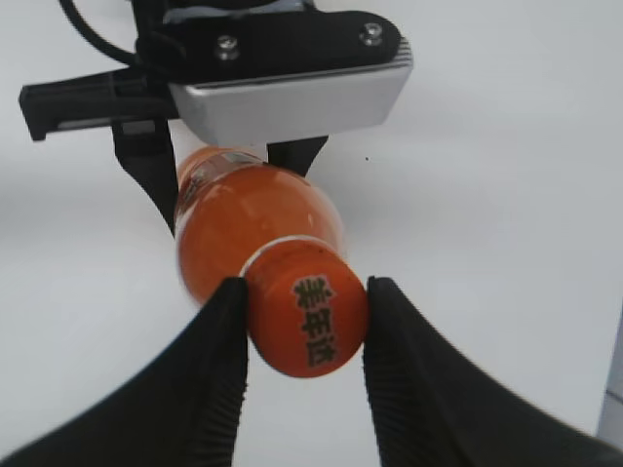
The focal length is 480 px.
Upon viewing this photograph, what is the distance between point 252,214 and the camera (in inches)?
5.68

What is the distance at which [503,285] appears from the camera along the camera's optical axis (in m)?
0.419

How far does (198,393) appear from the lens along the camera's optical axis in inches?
2.91

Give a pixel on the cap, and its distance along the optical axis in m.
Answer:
(308, 320), 0.109 m

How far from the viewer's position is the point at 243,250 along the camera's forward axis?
0.452 feet

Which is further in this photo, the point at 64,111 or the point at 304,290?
the point at 64,111

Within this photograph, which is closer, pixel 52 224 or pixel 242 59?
pixel 242 59

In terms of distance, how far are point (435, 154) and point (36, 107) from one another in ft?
0.910

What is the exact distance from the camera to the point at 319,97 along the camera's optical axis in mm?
143

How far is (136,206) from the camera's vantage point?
1.060 ft

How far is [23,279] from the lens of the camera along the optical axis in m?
0.314

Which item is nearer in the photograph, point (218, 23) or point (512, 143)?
point (218, 23)

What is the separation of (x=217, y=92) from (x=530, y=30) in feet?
1.105

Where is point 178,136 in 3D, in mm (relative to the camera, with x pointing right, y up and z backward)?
(-89, 65, -319)

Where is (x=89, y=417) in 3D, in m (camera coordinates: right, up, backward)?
(-0.031, -0.025, -0.068)

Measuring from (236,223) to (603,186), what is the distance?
1.307 feet

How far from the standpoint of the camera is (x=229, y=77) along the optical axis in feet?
0.432

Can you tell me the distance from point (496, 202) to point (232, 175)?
296 mm
